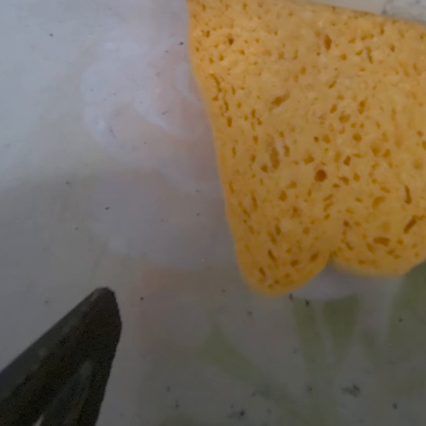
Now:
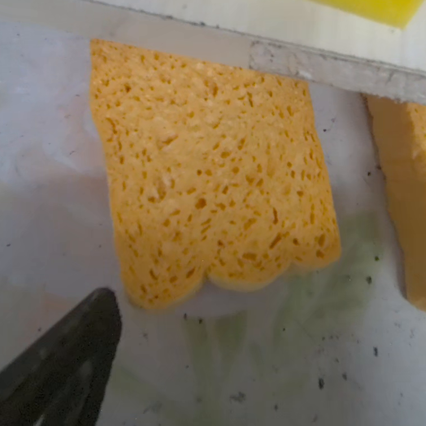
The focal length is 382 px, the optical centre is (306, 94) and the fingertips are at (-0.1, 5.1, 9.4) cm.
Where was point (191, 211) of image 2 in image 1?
[310, 184]
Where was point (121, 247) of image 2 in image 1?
[234, 221]
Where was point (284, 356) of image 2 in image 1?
[402, 350]
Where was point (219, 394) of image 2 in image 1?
[331, 385]
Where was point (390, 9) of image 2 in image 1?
out of view
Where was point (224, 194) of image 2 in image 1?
[346, 165]
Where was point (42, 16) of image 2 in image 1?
out of view
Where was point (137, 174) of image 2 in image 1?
[247, 139]
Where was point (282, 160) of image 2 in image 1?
[411, 127]
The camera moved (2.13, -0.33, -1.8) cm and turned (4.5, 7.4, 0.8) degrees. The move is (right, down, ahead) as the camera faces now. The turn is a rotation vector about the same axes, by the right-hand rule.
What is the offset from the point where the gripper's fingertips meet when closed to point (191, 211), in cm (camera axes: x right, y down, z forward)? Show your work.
Same point in image 1: (310, 184)
Lens distortion: small
Corrected for the turn = (310, 184) rotated by (-4.5, -7.4, -0.8) degrees = (261, 217)
Disparity in x = 261 - 191 = 70 px
Pixels from centre = 261 - 306 = -45 px
Depth = (focal length * move right - pixels from centre * move ahead) / disparity = (382 * 2.13 - (-45) * (-1.8)) / 70 = (813.66 - 81) / 70 = 732.66 / 70 = 10.5 cm
Right of the camera ~ -3.2 cm
Down from the camera ~ 3.0 cm
From the fingertips = (right, down, depth) - fingertips = (-3.2, 3.0, 10.5) - (-0.1, 5.1, 9.4) = (-3.1, -2.1, 1.1) cm
Between the fingers? no
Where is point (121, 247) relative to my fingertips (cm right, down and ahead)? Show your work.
Same point in image 1: (234, 221)
Lens distortion: small
Corrected for the turn = (234, 221) rotated by (-4.5, -7.4, -0.8) degrees = (180, 262)
Disparity in x = 180 - 121 = 59 px
Pixels from centre = 180 - 306 = -126 px
Depth = (focal length * move right - pixels from centre * move ahead) / disparity = (382 * 2.13 - (-126) * (-1.8)) / 59 = (813.66 - 226.8) / 59 = 586.86 / 59 = 9.9 cm
Right of the camera ~ -4.8 cm
Down from the camera ~ 3.7 cm
From the fingertips = (right, down, depth) - fingertips = (-4.8, 3.7, 9.9) - (-0.1, 5.1, 9.4) = (-4.7, -1.4, 0.5) cm
Between the fingers? maybe
